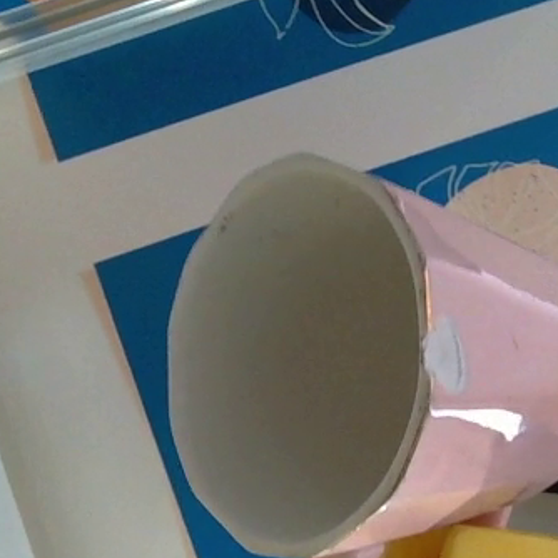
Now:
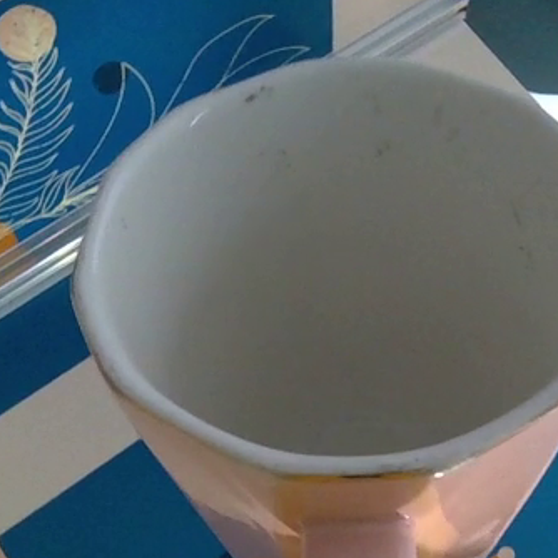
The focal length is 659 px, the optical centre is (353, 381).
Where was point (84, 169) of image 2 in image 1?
out of view
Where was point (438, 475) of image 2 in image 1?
moved
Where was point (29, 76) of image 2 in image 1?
out of view
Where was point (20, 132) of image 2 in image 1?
out of view
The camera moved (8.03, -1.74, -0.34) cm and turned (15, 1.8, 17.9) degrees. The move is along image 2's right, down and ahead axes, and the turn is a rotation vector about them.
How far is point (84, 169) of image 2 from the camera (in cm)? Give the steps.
Same point in image 1: out of view, so can't triangulate
Depth ≈ 69.3 cm
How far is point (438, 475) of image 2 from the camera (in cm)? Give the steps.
Same point in image 1: it moved, so can't triangulate
Depth ≈ 7.5 cm
